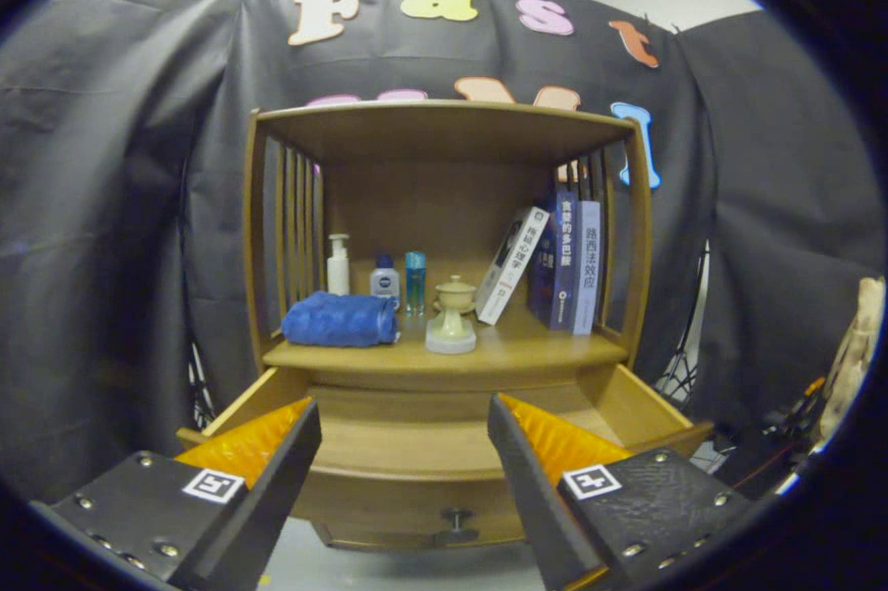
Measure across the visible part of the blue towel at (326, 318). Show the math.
True size ≈ 16.4 cm
Endpoints: (286, 316), (396, 322)
Size in pixels = √((396 − 286)² + (322 − 316)²) = 110 px
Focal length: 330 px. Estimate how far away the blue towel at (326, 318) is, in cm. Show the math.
Distance from the camera = focal length × true size / size in pixels = 330 × 16.4 / 110 = 49.2 cm
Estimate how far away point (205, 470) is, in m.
0.066
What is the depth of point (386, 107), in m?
0.381
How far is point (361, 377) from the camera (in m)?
0.556
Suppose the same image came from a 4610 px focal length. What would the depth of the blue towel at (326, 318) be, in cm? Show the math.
Distance from the camera = focal length × true size / size in pixels = 4610 × 16.4 / 110 = 687.3 cm
